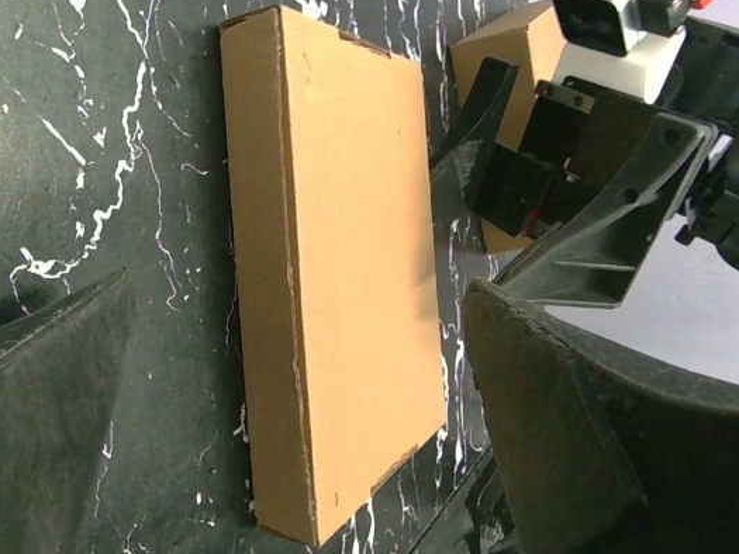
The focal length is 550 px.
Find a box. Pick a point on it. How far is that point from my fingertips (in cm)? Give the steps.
Where the fingertips would meet: at (295, 290), depth ≈ 14.9 cm
Box: at (323, 107), depth ≈ 21.6 cm
Forward = object depth - fingertip depth = 21.6 - 14.9 = 6.7 cm
Right of the fingertips ≈ 1.0 cm
Down from the fingertips ≈ -6.3 cm
Distance = √(forward² + right² + down²) = √(6.7² + 1.0² + (-6.3)²) = 9.3 cm
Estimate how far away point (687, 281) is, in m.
0.670
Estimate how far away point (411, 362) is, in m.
0.273
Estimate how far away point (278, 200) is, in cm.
20.3
